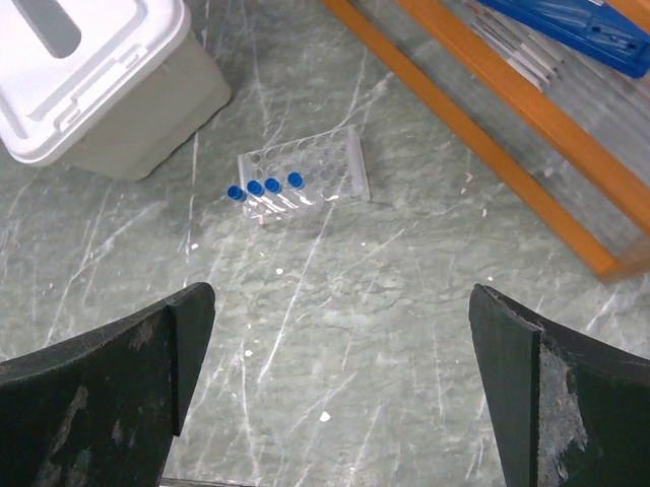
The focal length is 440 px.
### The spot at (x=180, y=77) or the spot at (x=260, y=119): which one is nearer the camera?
The spot at (x=180, y=77)

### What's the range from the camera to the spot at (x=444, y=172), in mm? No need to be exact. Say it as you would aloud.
Four hundred fifty-eight millimetres

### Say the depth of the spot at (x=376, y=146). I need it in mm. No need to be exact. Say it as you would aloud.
Four hundred eighty-five millimetres

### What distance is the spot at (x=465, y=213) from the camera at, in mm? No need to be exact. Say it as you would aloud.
Four hundred forty-four millimetres

